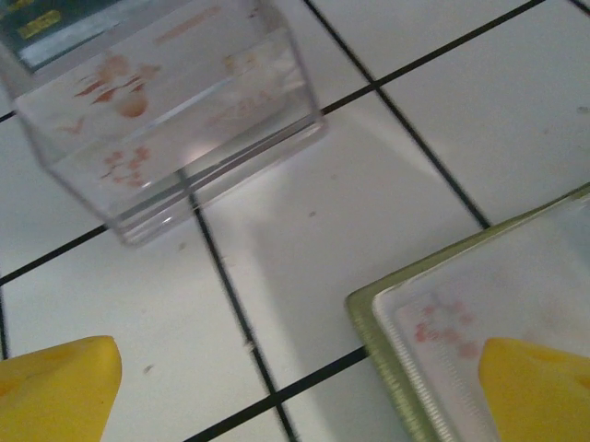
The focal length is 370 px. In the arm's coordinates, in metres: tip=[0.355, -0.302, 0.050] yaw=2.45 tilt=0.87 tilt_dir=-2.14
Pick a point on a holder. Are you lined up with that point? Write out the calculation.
Holder: pixel (479, 313)
Spot straight below the gripper: (314, 362)
Offset right in the image ≈ 0.056 m
Offset up in the image ≈ 0.014 m
Image right, in the arm's axes = (cos(yaw), sin(yaw)) = (cos(2.45), sin(2.45)) = (-0.770, 0.638)
Image up, in the arm's axes = (-sin(yaw), cos(yaw)) = (-0.638, -0.770)
Move = offset right · image right + offset up · image up = 0.056 · (-0.770, 0.638) + 0.014 · (-0.638, -0.770) = (-0.052, 0.025) m
New position = tip + move = (0.355, -0.302) + (-0.052, 0.025) = (0.303, -0.277) m
Distance to move = √((-0.052)² + 0.025²) = 0.058 m
Lined up (within 0.02 m)? 0.058 ≥ 0.02, so no
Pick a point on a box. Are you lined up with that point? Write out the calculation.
Box: pixel (175, 120)
Spot straight below the gripper: (314, 362)
Offset right in the image ≈ -0.052 m
Offset up in the image ≈ 0.093 m
Image right, in the arm's axes = (cos(yaw), sin(yaw)) = (cos(2.45), sin(2.45)) = (-0.770, 0.638)
Image up, in the arm's axes = (-sin(yaw), cos(yaw)) = (-0.638, -0.770)
Move = offset right · image right + offset up · image up = -0.052 · (-0.770, 0.638) + 0.093 · (-0.638, -0.770) = (-0.019, -0.105) m
New position = tip + move = (0.355, -0.302) + (-0.019, -0.105) = (0.336, -0.407) m
Distance to move = √((-0.019)² + (-0.105)²) = 0.107 m
Lined up (within 0.02 m)? 0.107 ≥ 0.02, so no
